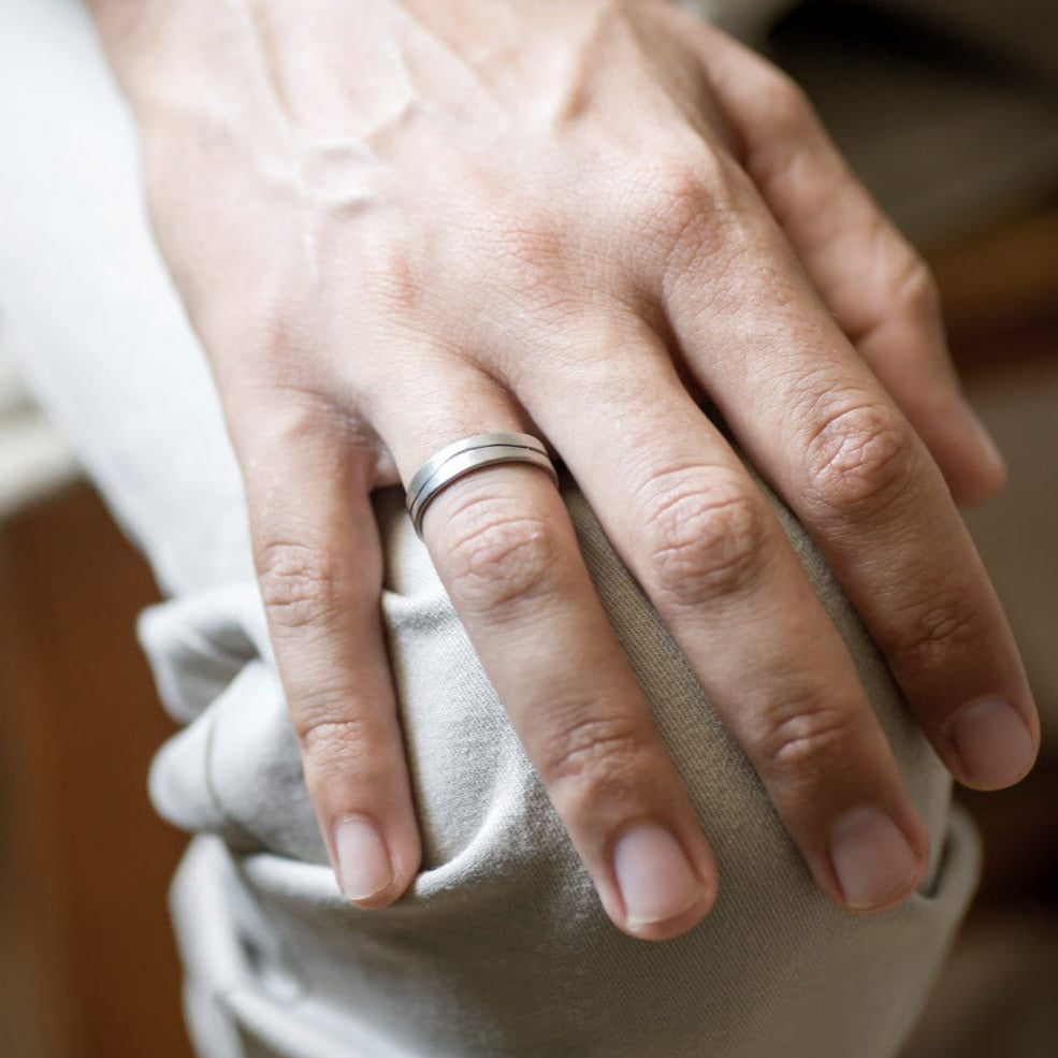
Q1. quick q: the silver ring seen at (468, 463) under 120 millimetres from the cam? True or false?
A1. false

Q2. Which lies at a shorter distance from the camera: the spot at (583, 32) or the spot at (575, 858)?
A2. the spot at (575, 858)

Q3. Tell me how far into the scene the spot at (157, 75) sits, measured from the camera. [millimetres]
A3. approx. 325 millimetres

Q4. The spot at (606, 168) is how far from the camera (millimetres)?
A4. approx. 276 millimetres

Q5. How long would a straight line from the silver ring seen at (468, 463) to the spot at (606, 168) be (millimetres)?
A5. approx. 57 millimetres

